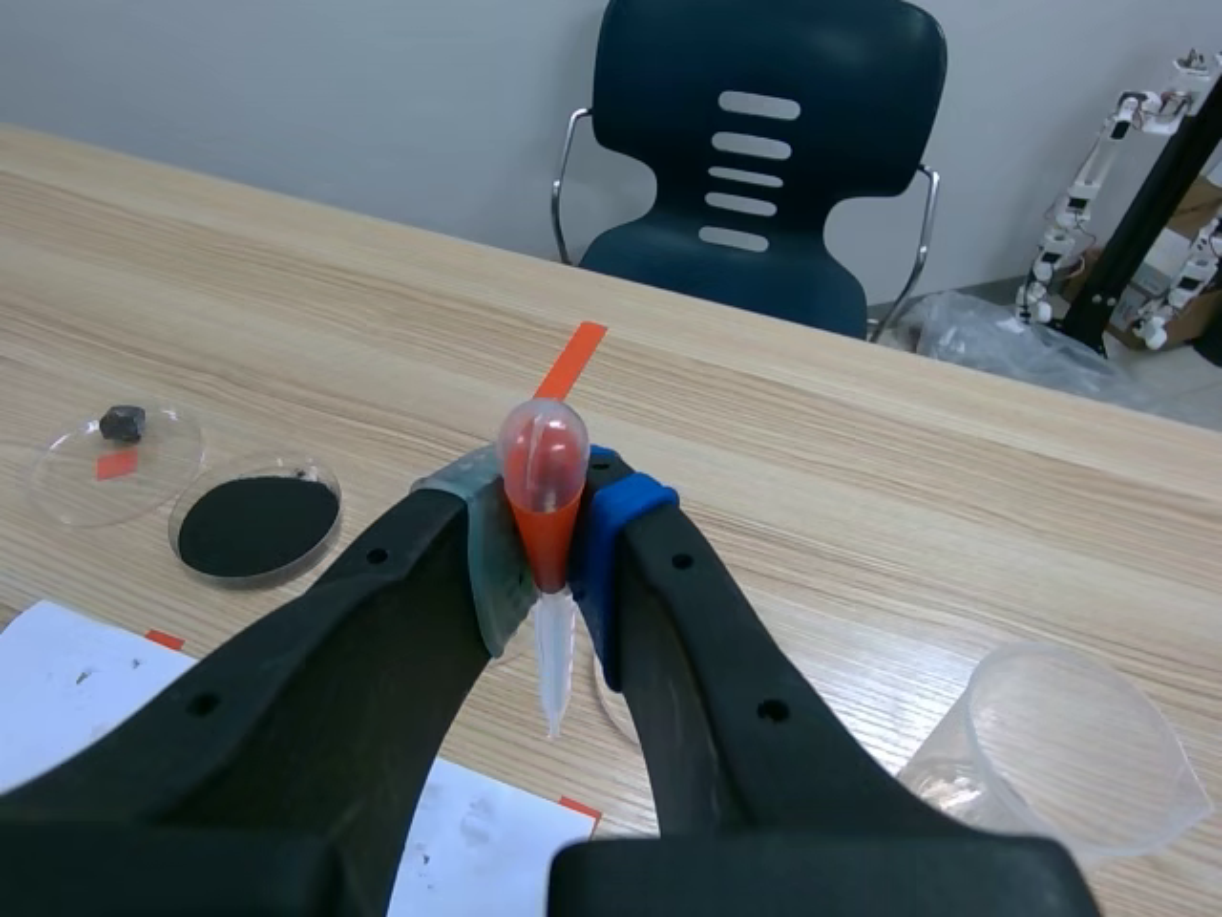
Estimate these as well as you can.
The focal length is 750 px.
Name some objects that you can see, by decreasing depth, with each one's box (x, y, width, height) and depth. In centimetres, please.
1. clear plastic bag: [897, 292, 266, 121], 157.7 cm
2. dark blue chair: [552, 0, 395, 340], 100.2 cm
3. red tape strip: [535, 321, 72, 80], 51.8 cm
4. black stone: [99, 405, 48, 40], 43.4 cm
5. red tape strip: [95, 447, 42, 34], 43.3 cm
6. petri dish: [29, 405, 175, 122], 42.3 cm
7. petri dish: [168, 453, 174, 135], 40.7 cm
8. black powder: [178, 476, 162, 101], 40.4 cm
9. petri dish: [592, 653, 48, 94], 35.4 cm
10. white paper sheet: [0, 602, 594, 315], 30.9 cm
11. clear plastic cup: [899, 644, 313, 221], 27.6 cm

